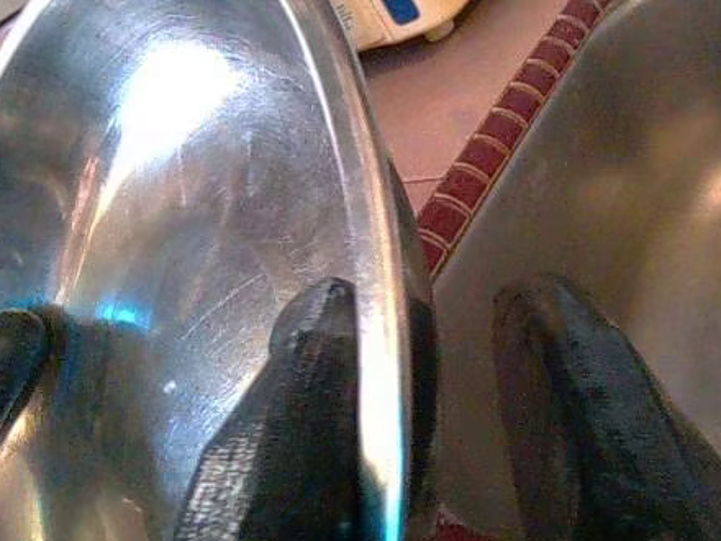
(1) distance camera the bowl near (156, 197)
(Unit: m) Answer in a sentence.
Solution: The estimated depth of the bowl near (156, 197) from the camera is 0.176 metres.
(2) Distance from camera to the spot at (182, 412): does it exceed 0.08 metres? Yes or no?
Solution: yes
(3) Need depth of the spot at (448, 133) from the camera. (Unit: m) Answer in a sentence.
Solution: The spot at (448, 133) is at a depth of 0.300 metres.
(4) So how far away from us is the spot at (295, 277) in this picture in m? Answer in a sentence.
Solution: The spot at (295, 277) has a depth from the camera of 0.131 metres.
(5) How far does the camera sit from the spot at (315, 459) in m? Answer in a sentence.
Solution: The camera's distance to the spot at (315, 459) comes out to 0.063 metres.
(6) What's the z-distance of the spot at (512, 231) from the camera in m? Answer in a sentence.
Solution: The z-distance from the camera to the spot at (512, 231) is 0.277 metres.
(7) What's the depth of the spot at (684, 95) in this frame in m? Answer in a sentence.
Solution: Seen from the camera, the spot at (684, 95) lies at a depth of 0.335 metres.
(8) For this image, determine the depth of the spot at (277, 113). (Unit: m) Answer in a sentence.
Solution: The camera sees the spot at (277, 113) at a depth of 0.137 metres.
